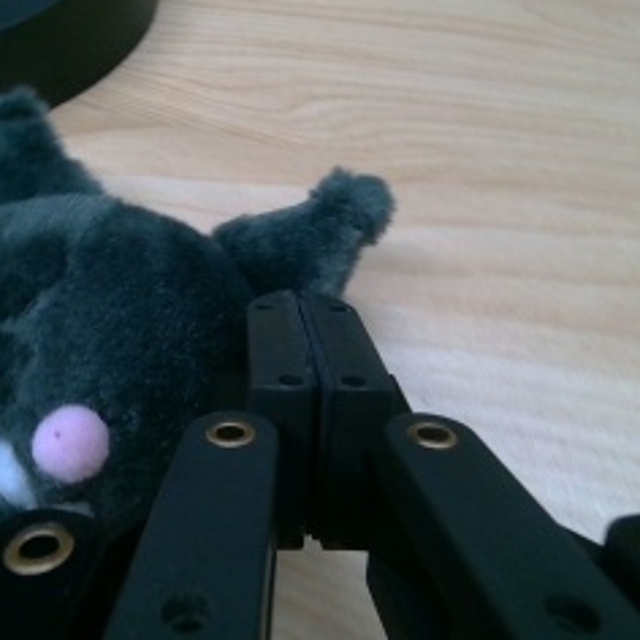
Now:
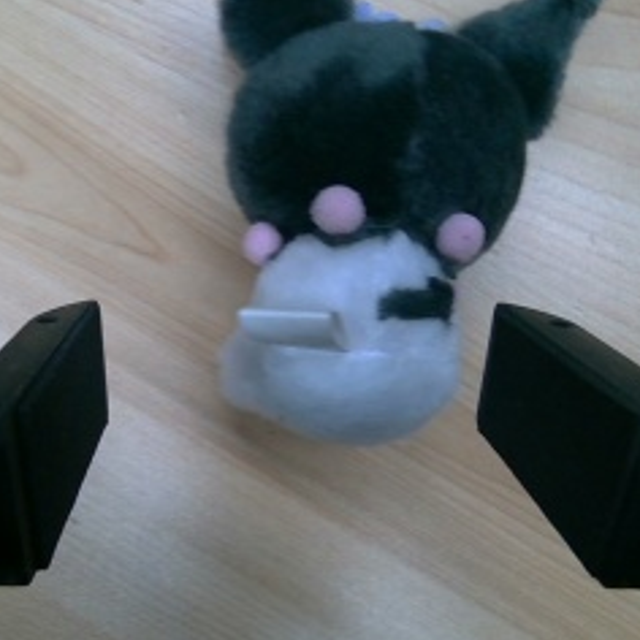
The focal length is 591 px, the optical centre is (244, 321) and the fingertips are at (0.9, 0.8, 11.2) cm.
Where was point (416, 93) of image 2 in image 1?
[68, 253]
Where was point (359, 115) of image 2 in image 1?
out of view
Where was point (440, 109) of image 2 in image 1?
[93, 273]
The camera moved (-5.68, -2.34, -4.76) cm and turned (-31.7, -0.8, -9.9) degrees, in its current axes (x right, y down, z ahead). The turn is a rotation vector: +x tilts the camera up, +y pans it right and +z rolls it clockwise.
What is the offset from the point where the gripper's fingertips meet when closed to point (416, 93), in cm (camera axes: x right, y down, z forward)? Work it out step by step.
Same point in image 1: (68, 253)
Lens distortion: small
Corrected for the turn = (68, 253) rotated by (31.7, 0.8, 9.9) degrees = (81, -184)
Parallax in x = 81 - 416 = -335 px
Pixels from centre = 81 - 244 = -163 px
Depth = (focal length * move right - pixels from centre * move ahead) / parallax = (591 * (-5.68) - (-163) * (-4.76)) / (-335) = (-3356.88 - 775.88) / (-335) = -4132.76 / (-335) = 12.3 cm
Right of the camera = (x - centre x) * depth / focal length = (416 - 244) * 12.3 / 591 = 3.6 cm
Down from the camera = (y - centre y) * depth / focal length = (93 - 321) * 12.3 / 591 = -4.7 cm
Offset = (right, down, depth) - fingertips = (3.6, -4.7, 12.3) - (0.9, 0.8, 11.2) = (2.7, -5.5, 1.1) cm
Between the fingers? no
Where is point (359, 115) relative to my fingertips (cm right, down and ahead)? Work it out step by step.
Same point in image 1: out of view, so can't triangulate
Estimated depth: about 12.4 cm
Right of the camera = (x - centre x) * depth / focal length = (359 - 244) * 12.4 / 591 = 2.4 cm
Down from the camera = (y - centre y) * depth / focal length = (115 - 321) * 12.4 / 591 = -4.3 cm
Offset = (right, down, depth) - fingertips = (2.4, -4.3, 12.4) - (0.9, 0.8, 11.2) = (1.5, -5.1, 1.2) cm
Between the fingers? no
